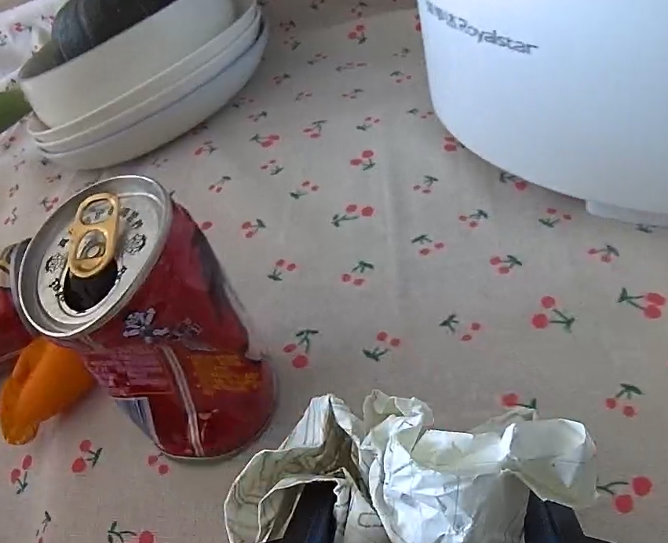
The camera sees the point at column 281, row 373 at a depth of 19.6 centimeters.
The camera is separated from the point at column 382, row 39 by 36.8 centimeters.
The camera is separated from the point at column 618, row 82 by 16.8 centimeters.
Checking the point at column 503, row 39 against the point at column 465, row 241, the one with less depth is the point at column 503, row 39.
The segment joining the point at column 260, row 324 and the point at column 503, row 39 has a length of 13.7 centimeters.
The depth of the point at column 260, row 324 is 21.4 centimeters.
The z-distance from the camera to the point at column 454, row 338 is 18.9 centimeters.
